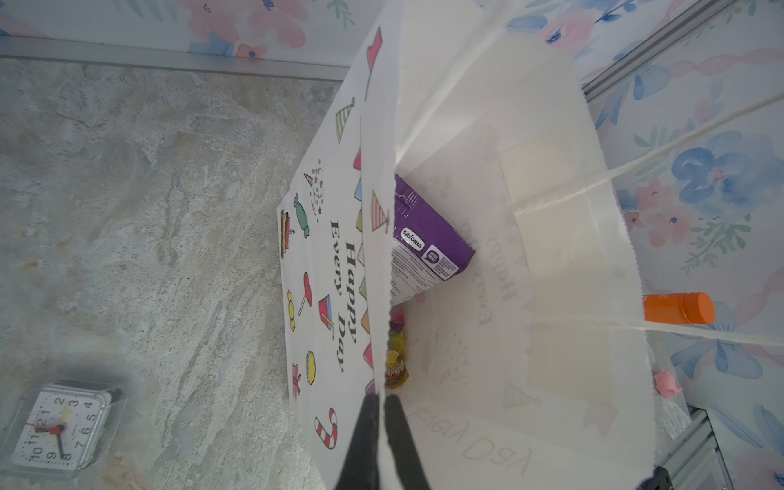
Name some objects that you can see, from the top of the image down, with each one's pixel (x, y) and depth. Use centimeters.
- purple snack bag: [427, 251], 23.2 cm
- orange bottle: [691, 308], 49.3 cm

